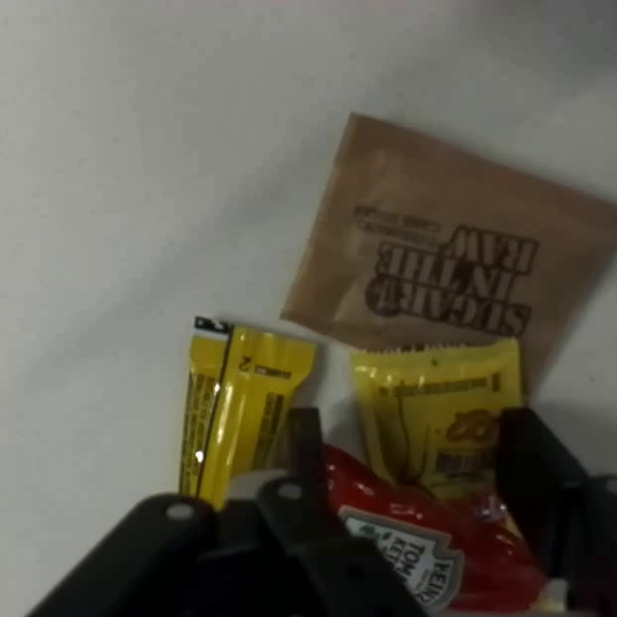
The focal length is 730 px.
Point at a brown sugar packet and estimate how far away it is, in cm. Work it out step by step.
Location: (455, 239)
Opposite edges: (317, 214), (581, 309)
Size in the image = sqrt((581 - 317)^2 + (309 - 214)^2) = 281 px
Actual size ≈ 6.4 cm
Distance from the camera = focal length * actual size / size in the image = 730 * 6.4 / 281 = 16.6 cm
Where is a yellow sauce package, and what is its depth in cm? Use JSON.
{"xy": [437, 398], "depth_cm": 17.2}
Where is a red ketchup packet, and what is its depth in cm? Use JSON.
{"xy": [486, 571], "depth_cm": 18.0}
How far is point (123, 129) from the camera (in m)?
0.164
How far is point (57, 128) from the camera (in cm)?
16.5
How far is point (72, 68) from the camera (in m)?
0.161
